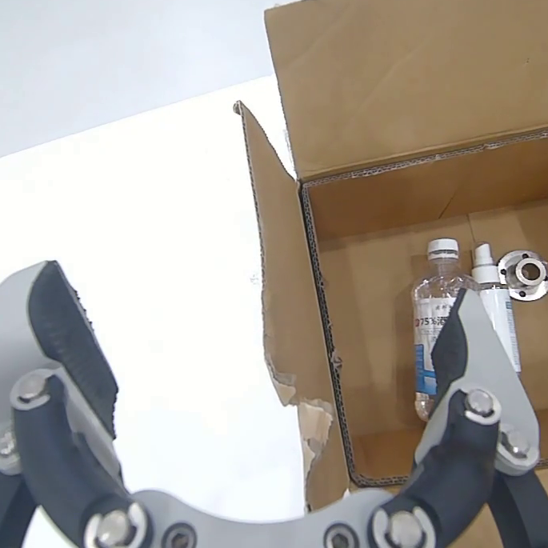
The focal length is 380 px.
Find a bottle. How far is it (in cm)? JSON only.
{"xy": [497, 300], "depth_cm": 37.4}
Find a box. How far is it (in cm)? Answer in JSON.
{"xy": [500, 101], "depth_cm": 27.7}
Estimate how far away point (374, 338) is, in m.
0.425
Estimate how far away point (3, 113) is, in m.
1.394
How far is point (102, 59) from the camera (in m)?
1.375
